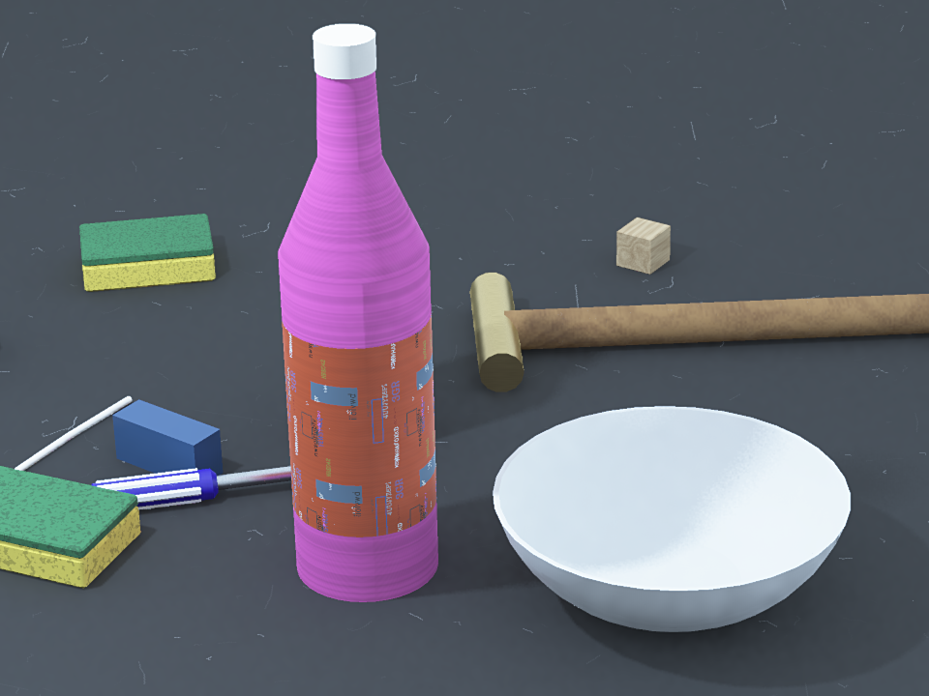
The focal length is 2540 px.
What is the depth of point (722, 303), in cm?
157.2
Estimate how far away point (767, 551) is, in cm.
134.6
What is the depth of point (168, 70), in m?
2.008
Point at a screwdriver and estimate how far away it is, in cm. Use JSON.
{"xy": [189, 485], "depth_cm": 141.1}
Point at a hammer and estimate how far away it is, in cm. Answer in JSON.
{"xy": [671, 324], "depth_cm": 156.2}
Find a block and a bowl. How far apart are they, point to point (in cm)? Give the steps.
Block: pixel (643, 246), depth ≈ 165.9 cm
Bowl: pixel (671, 514), depth ≈ 138.2 cm
Offset in the image plane ≈ 15.8 cm
Depth offset = 165.9 - 138.2 = 27.7 cm
Distance = √(offset in the image plane² + depth offset²) = √(15.8² + 27.7²) = 31.9 cm
